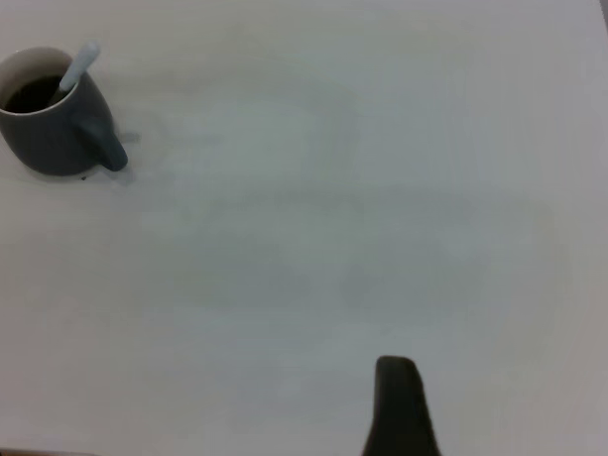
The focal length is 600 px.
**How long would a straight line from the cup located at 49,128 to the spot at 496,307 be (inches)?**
16.1in

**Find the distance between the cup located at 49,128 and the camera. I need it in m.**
0.520m

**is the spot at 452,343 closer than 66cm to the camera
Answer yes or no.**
yes

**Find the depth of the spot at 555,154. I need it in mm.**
589mm

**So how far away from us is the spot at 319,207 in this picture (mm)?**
558mm

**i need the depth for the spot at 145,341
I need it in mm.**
493mm

